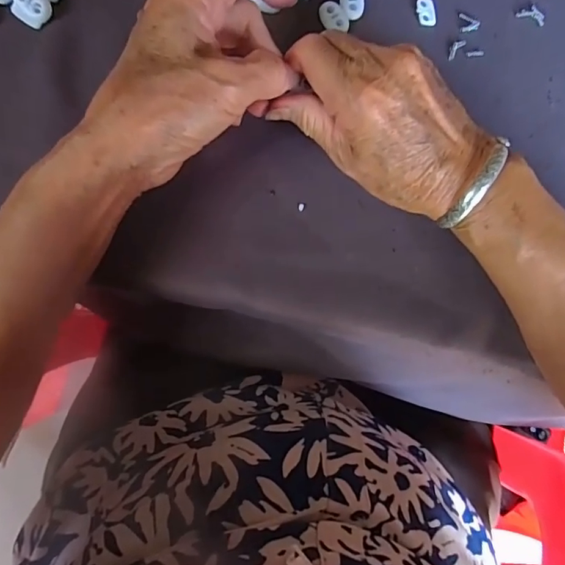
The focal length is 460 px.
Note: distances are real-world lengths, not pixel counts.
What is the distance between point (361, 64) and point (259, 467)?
22.0cm

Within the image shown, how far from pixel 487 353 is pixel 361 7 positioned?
0.780 ft

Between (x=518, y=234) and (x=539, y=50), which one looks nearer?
(x=518, y=234)

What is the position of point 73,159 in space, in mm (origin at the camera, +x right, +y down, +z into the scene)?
(-89, -53, 198)

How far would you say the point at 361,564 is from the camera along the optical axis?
21.9 cm

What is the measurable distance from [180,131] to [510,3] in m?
0.265

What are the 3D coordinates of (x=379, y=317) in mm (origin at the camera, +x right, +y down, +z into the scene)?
(60, 21, 284)

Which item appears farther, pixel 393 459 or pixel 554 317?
pixel 393 459

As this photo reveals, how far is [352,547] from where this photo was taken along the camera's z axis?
23.0 cm

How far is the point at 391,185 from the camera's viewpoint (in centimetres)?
25.0

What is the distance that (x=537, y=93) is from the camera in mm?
318

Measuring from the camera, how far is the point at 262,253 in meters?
0.279

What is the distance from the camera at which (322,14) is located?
0.296 metres

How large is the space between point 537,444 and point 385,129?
0.967 feet

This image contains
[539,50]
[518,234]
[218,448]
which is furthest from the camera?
[539,50]

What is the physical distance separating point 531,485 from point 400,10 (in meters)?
0.364

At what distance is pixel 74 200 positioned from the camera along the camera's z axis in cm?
20.4

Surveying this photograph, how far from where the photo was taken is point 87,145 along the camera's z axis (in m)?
0.197

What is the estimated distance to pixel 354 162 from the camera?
0.247 metres

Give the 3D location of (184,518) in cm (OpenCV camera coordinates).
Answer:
(-5.2, 12.7, 24.8)

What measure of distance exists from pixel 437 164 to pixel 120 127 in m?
0.154

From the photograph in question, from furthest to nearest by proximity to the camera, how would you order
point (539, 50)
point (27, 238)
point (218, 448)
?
1. point (539, 50)
2. point (218, 448)
3. point (27, 238)
